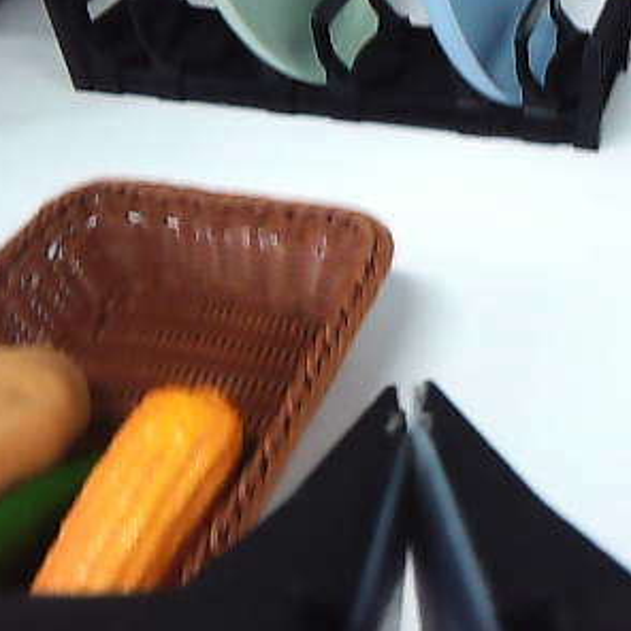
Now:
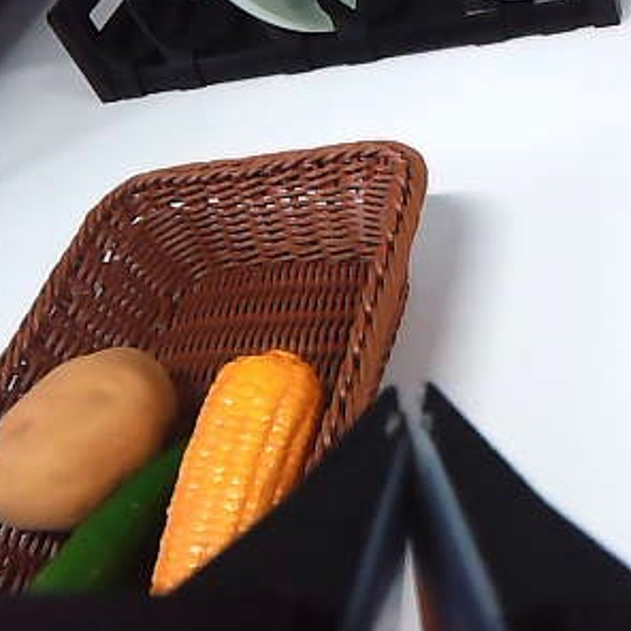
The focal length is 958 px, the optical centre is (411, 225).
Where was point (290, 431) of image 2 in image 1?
[203, 477]
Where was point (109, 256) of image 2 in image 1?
[54, 252]
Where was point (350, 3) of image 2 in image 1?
[348, 62]
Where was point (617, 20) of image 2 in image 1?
[595, 145]
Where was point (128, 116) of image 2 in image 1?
[100, 110]
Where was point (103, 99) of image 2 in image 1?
[77, 86]
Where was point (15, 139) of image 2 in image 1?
out of view
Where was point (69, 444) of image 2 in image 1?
out of view
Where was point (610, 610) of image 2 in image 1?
on the gripper
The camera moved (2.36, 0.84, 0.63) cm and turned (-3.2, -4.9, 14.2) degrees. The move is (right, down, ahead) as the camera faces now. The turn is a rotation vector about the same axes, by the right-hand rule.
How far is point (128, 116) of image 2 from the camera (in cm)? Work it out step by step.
Match in image 1: (100, 110)
Lens distortion: small
With the camera's turn undone = (100, 110) rotated by (3.2, 4.9, -14.2) degrees = (161, 128)
Parallax in x = 161 − 128 = 33 px
Pixels from centre = 161 − 411 = -250 px
Depth = (focal length × move right − pixels from centre × move ahead) ÷ parallax = (958 × 2.36 − (-250) × 0.63) ÷ 33 = (2260.88 − (-157.5)) ÷ 33 = 2418.38 ÷ 33 = 73.3 cm
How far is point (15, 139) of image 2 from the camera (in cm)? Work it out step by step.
Match in image 1: out of view, so can't triangulate
Estimated depth ≈ 76.2 cm
